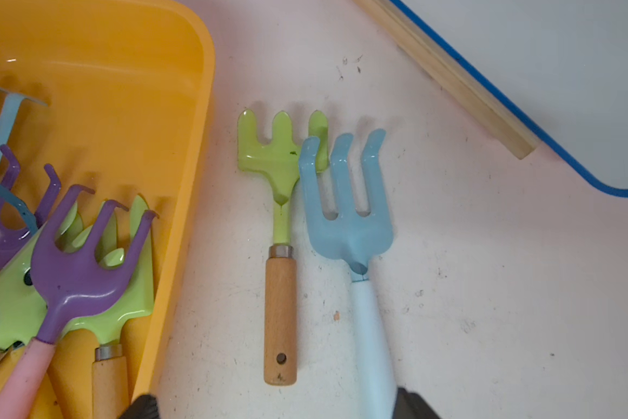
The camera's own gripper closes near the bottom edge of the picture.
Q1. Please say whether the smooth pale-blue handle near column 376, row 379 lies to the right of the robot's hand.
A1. yes

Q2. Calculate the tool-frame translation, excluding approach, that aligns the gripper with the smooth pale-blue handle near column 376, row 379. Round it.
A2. Right: 6 centimeters and down: 11 centimeters.

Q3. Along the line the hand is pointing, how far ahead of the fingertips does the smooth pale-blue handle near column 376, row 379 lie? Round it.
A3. 10 centimeters.

